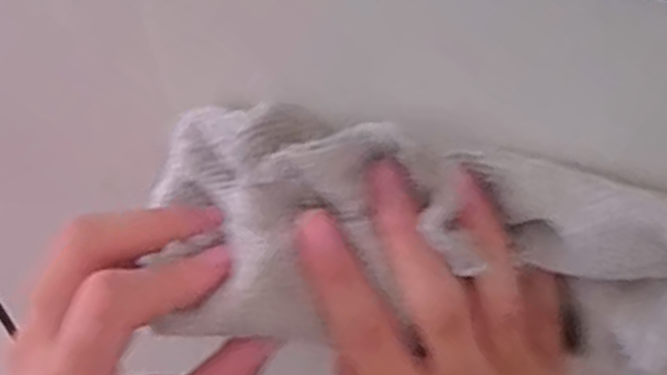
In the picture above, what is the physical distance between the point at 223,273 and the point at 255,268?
13 mm

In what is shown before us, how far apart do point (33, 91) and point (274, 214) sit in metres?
0.285

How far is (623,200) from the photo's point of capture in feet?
0.699

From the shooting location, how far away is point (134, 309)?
0.236 metres

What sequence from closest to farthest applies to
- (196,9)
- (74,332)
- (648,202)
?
(648,202) < (74,332) < (196,9)

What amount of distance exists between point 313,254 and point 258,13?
1.014ft

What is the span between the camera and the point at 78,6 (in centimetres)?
46.0

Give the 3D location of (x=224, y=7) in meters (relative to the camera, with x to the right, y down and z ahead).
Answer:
(-0.068, -0.114, 0.505)

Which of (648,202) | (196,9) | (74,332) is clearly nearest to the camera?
(648,202)

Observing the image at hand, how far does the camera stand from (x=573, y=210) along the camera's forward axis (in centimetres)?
21.8

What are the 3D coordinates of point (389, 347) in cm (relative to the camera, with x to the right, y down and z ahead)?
(1.8, 5.2, 24.6)

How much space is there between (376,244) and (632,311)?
3.28 inches

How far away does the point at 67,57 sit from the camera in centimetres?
47.1

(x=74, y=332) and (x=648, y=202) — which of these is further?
(x=74, y=332)

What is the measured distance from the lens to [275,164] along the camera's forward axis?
0.236 metres

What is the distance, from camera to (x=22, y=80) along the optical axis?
460 millimetres

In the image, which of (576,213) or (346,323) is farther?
(346,323)

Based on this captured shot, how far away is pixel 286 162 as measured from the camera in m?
0.234

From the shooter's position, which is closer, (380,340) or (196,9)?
(380,340)

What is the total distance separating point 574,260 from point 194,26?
344mm

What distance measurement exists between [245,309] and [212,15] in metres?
0.303

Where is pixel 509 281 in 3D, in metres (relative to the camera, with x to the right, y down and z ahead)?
(0.056, 0.030, 0.240)

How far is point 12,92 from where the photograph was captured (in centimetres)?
46.1
